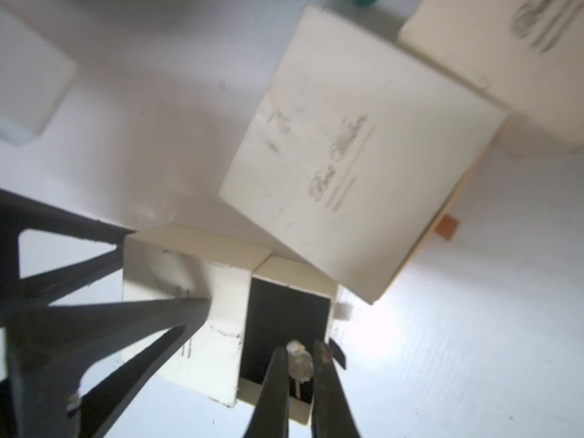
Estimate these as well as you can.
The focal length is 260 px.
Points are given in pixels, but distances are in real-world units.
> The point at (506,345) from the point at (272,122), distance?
16.3 centimeters.
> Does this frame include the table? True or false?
True.
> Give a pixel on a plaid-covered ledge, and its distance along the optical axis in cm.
No plaid-covered ledge in this image.
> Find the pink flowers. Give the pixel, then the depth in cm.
Not visible.
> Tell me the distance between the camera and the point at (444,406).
14.9 centimeters.
